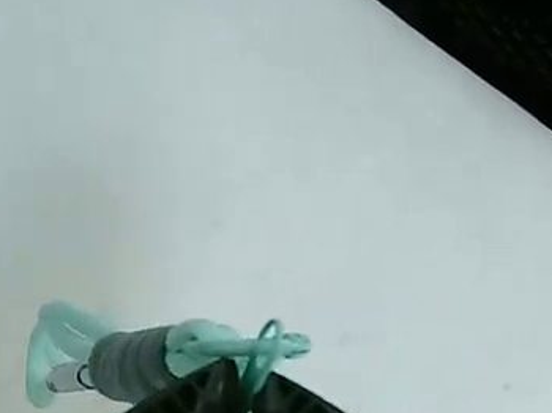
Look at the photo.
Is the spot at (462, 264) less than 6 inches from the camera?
No.

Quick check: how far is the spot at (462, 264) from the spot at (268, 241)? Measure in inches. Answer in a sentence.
In the real scene, the spot at (462, 264) and the spot at (268, 241) are separated by 3.9 inches, point to point.

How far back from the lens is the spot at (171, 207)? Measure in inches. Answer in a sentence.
The camera is separated from the spot at (171, 207) by 13.8 inches.

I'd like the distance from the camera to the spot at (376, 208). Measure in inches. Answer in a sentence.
From where the picture was taken, the spot at (376, 208) is about 14.3 inches away.

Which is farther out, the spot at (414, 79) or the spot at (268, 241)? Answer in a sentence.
Out of the spot at (414, 79) and the spot at (268, 241), the one further from the camera is the spot at (414, 79).

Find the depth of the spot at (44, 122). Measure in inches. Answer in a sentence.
The estimated depth of the spot at (44, 122) from the camera is 14.2 inches.

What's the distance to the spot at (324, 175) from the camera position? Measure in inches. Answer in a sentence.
The z-distance from the camera to the spot at (324, 175) is 14.5 inches.

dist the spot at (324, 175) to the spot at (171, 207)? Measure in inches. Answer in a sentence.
The spot at (324, 175) and the spot at (171, 207) sit about 3.2 inches from each other.

